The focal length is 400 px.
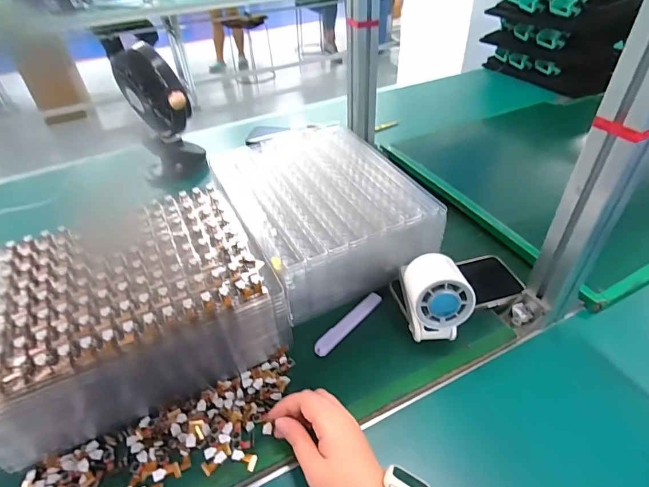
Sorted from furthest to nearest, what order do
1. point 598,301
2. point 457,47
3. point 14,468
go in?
point 457,47 > point 598,301 > point 14,468

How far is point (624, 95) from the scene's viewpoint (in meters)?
0.321

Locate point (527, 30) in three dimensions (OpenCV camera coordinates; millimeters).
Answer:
(555, -583, 1082)

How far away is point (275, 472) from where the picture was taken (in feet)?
1.200

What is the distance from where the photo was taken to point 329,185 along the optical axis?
555mm

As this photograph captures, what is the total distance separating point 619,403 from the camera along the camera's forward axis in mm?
433

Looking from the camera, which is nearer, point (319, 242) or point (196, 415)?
point (196, 415)

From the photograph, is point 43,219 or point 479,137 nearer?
point 479,137

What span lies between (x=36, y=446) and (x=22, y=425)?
0.107 feet

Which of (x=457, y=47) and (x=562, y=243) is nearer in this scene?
(x=562, y=243)

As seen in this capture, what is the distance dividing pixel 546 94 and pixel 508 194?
1.306ft

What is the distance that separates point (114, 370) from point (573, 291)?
514mm

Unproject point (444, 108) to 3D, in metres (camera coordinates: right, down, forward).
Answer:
(0.473, -0.534, 1.567)

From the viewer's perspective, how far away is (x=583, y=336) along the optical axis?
46.8cm

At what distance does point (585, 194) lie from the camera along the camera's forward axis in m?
0.379

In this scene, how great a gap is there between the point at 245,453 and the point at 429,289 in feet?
0.769

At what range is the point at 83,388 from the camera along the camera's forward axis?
1.320ft

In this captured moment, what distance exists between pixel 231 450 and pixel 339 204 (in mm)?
309

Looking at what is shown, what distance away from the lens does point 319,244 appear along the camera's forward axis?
47.0 centimetres

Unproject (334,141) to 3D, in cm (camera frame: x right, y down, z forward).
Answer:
(1.7, -16.5, 64.4)

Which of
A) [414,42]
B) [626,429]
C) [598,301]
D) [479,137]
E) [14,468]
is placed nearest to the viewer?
[14,468]

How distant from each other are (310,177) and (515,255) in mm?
329

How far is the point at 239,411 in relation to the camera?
39.4 cm
